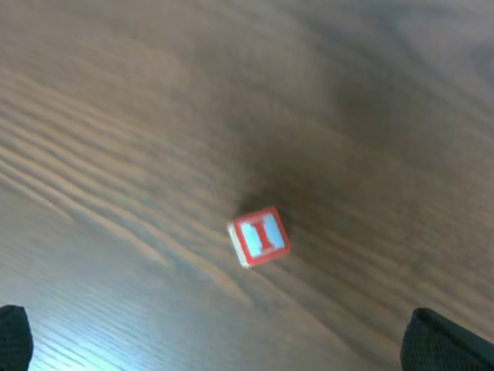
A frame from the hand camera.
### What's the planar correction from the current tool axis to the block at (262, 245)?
To center the block at (262, 245) on the tool axis, the gripper moves 3.0 cm to the right and 7.3 cm down.

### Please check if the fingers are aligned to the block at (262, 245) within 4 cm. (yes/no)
No

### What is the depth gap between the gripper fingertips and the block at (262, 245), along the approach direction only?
The along-axis distance from the fingertips to the block at (262, 245) works out to 14.0 cm.

